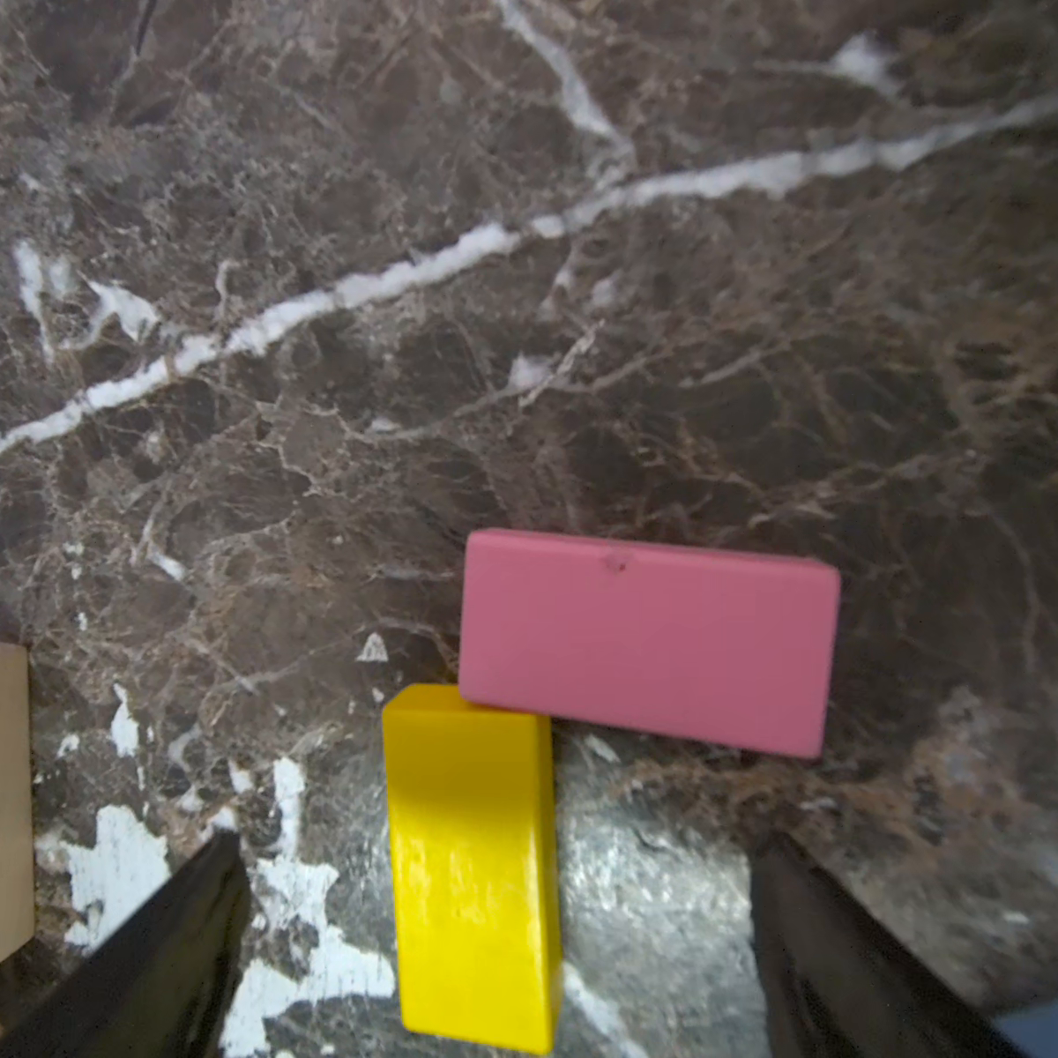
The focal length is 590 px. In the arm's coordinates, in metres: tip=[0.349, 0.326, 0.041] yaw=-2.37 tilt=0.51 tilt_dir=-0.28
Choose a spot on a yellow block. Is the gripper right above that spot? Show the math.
Yellow block: at (475, 871)
Going straight down, the gripper lands at: (516, 830)
Offset right in the image ~ -0.007 m
Offset up in the image ~ -0.009 m
Image right, in the arm's axes = (cos(yaw), sin(yaw)) = (cos(-2.37), sin(-2.37)) = (-0.717, -0.697)
Image up, in the arm's axes = (-sin(yaw), cos(yaw)) = (0.697, -0.717)
Move = offset right * image right + offset up * image up = -0.007 * (-0.717, -0.697) + (-0.009) * (0.697, -0.717) = (-0.001, 0.011) m
Goal = tip + move = (0.349, 0.326) + (-0.001, 0.011) = (0.348, 0.337) m
Distance to move = sqrt((-0.001)**2 + 0.011**2) = 0.011 m
Lined up (within 0.02 m)? 0.011 < 0.02, so yes
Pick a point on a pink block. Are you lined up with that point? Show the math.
Pink block: at (649, 642)
Going straight down, the gripper lands at: (516, 830)
Offset right in the image ~ 0.023 m
Offset up in the image ~ 0.034 m
Image right, in the arm's axes = (cos(yaw), sin(yaw)) = (cos(-2.37), sin(-2.37)) = (-0.717, -0.697)
Image up, in the arm's axes = (-sin(yaw), cos(yaw)) = (0.697, -0.717)
Move = offset right * image right + offset up * image up = 0.023 * (-0.717, -0.697) + 0.034 * (0.697, -0.717) = (0.007, -0.040) m
Goal = tip + move = (0.349, 0.326) + (0.007, -0.040) = (0.356, 0.286) m
Distance to move = sqrt(0.007**2 + (-0.040)**2) = 0.041 m
Lined up (within 0.02 m)? 0.041 >= 0.02, so no
